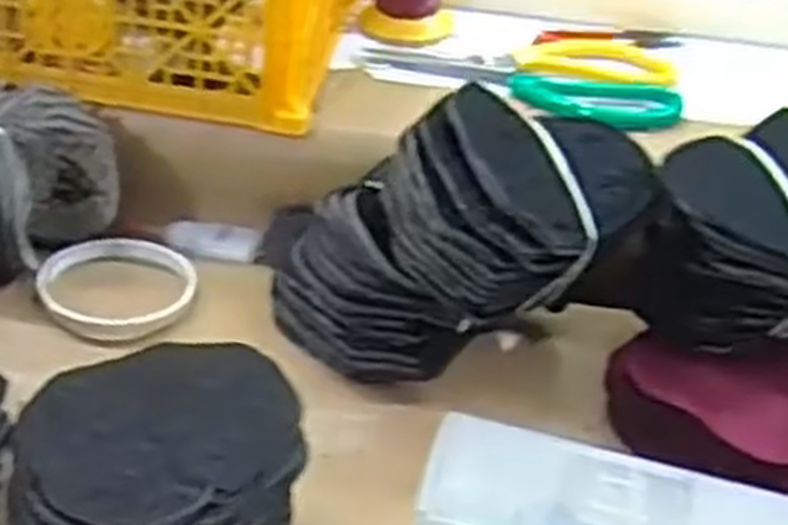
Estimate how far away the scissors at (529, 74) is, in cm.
72.9
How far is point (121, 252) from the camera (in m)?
0.630
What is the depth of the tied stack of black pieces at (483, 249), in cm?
58.1
